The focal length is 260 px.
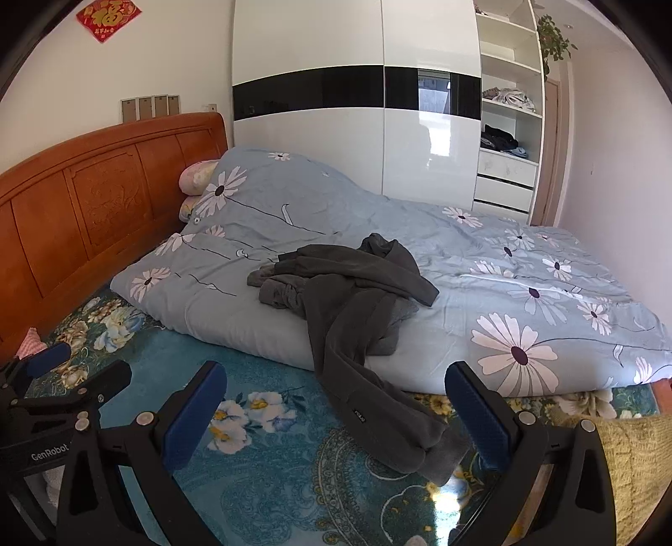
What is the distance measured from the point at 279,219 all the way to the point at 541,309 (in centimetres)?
84.1

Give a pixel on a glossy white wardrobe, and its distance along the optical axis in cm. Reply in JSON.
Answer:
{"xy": [357, 125], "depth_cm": 119.9}

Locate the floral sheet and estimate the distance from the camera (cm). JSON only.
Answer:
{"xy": [269, 482], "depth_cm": 29.3}

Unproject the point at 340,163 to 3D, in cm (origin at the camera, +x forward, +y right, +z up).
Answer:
(133.6, 3.4, 70.7)

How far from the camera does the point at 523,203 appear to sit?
47.30 inches

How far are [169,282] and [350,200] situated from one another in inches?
30.50

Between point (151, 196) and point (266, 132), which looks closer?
point (151, 196)

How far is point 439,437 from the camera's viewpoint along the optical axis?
0.302 metres

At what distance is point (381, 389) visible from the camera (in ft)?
1.226

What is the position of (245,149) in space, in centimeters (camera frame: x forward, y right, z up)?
(89.5, -36.5, 56.5)

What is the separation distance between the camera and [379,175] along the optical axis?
132.9 centimetres

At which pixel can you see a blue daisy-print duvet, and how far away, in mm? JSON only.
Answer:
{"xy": [482, 269], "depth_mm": 683}

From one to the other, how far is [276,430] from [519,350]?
0.487 meters

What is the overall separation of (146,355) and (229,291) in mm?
270

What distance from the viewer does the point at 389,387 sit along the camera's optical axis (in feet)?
1.243

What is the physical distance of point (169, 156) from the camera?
844 mm

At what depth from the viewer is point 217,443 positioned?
34.1cm

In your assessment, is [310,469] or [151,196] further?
[151,196]

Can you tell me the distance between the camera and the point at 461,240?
0.857 m

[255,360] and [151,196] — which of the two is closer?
[255,360]
